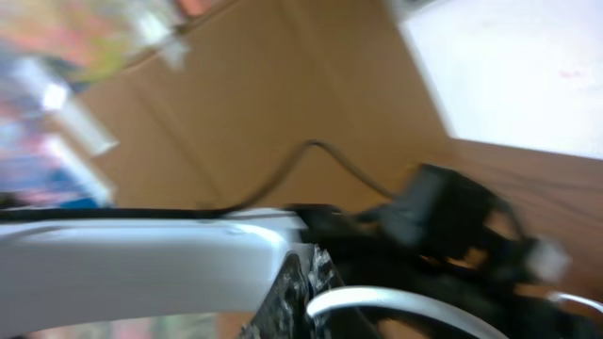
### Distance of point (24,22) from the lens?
about 59.5 centimeters

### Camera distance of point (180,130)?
about 69.6 centimeters

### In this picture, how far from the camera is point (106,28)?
about 62.5 centimeters

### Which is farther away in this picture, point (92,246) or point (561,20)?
point (561,20)

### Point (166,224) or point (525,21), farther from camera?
point (525,21)

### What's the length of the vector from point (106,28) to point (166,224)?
about 64.7 centimeters

